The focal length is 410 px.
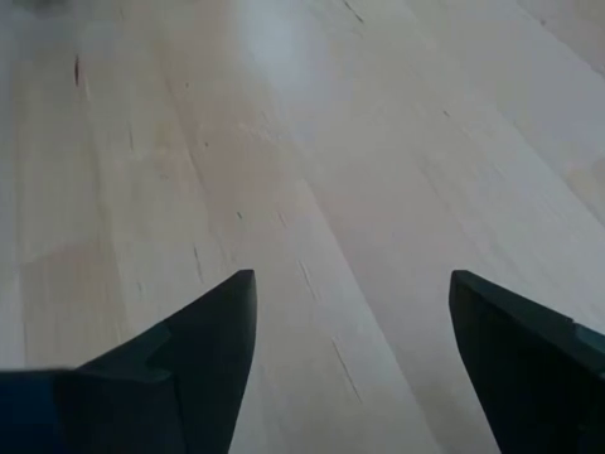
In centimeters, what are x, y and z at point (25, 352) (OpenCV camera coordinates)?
(-11.6, 5.3, 17.5)

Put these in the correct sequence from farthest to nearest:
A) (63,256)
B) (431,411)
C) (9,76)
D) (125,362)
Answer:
(9,76) → (63,256) → (431,411) → (125,362)

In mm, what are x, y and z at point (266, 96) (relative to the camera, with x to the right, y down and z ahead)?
(-18, -68, 213)

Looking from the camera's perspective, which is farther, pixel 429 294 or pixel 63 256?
pixel 63 256

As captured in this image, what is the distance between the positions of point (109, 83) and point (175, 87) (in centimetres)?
4.6

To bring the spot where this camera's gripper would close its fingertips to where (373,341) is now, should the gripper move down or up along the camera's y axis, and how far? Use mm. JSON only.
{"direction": "down", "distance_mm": 23}

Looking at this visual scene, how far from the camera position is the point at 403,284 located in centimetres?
15.5

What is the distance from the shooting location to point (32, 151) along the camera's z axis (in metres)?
0.23

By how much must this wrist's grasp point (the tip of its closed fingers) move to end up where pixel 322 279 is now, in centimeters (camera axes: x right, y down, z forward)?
(-0.6, 0.2, 5.4)

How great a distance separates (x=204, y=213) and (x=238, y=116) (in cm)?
5.7

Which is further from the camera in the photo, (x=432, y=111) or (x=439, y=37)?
(x=439, y=37)

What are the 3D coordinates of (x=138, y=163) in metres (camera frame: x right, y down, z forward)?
(-0.084, -0.032, 0.211)

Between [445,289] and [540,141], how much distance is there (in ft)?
0.26

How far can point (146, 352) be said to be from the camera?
0.211 ft

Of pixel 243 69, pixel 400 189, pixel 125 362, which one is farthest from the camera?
pixel 243 69

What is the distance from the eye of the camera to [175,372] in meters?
0.06

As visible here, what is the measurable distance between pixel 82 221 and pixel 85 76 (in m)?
0.11

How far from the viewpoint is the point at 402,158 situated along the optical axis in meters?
0.18

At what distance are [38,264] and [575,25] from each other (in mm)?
282

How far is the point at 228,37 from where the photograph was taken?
242mm

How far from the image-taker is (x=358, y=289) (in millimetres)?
158

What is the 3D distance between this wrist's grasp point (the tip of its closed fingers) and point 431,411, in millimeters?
58

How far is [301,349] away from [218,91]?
145 mm

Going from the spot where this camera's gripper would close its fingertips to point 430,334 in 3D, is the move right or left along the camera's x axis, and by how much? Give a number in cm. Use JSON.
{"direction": "right", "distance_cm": 3.2}

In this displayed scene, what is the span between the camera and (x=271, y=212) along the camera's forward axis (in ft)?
0.59

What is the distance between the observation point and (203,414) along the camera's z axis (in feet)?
0.23

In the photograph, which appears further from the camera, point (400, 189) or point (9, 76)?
point (9, 76)
